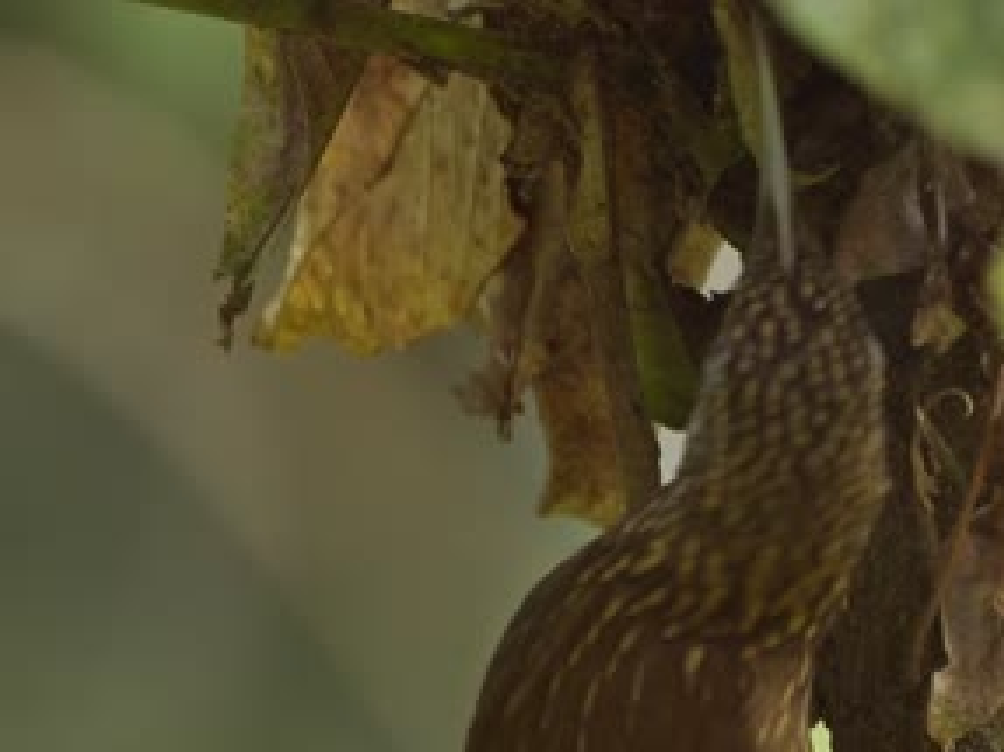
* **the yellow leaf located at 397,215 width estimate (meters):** 0.029
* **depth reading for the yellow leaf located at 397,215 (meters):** 0.688
